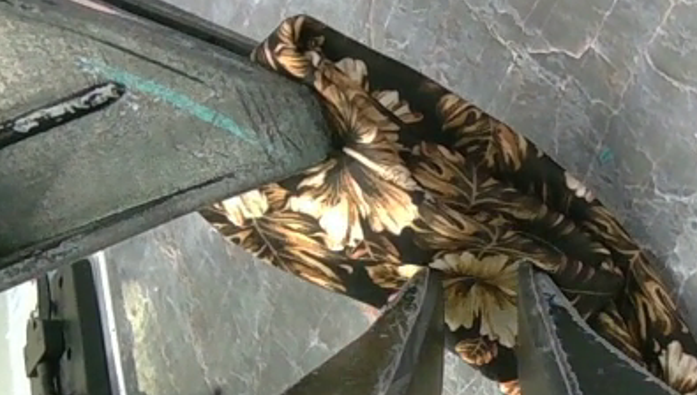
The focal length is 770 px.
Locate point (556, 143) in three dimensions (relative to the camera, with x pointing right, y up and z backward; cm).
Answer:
(4.9, 1.3, -17.4)

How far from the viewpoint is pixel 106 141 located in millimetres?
139

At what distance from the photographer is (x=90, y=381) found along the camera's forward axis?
1.196 ft

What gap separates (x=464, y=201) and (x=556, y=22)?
2.74 inches

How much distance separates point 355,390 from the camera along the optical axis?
8.8cm

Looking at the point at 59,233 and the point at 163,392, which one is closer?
the point at 59,233

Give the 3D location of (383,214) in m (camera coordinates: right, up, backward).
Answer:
(0.007, -0.003, -0.133)

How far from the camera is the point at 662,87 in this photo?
5.97 inches

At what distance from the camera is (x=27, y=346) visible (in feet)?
1.39

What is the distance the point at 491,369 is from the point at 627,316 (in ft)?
0.09

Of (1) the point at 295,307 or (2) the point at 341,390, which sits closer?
(2) the point at 341,390

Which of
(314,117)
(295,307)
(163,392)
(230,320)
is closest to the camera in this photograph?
(314,117)

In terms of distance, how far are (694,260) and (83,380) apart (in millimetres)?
299

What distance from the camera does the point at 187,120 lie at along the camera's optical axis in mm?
135

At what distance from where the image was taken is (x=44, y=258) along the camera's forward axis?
142 mm

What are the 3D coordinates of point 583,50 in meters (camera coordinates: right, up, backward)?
(0.054, 0.034, -0.170)

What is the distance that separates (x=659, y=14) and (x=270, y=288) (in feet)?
0.53

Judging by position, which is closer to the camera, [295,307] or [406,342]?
[406,342]

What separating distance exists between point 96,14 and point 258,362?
0.529ft

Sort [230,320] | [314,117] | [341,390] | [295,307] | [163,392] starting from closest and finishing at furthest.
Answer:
[341,390]
[314,117]
[295,307]
[230,320]
[163,392]

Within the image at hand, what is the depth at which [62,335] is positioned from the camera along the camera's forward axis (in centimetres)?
39.2

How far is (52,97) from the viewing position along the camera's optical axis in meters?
0.14

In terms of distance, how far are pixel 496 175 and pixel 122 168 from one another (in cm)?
6.5
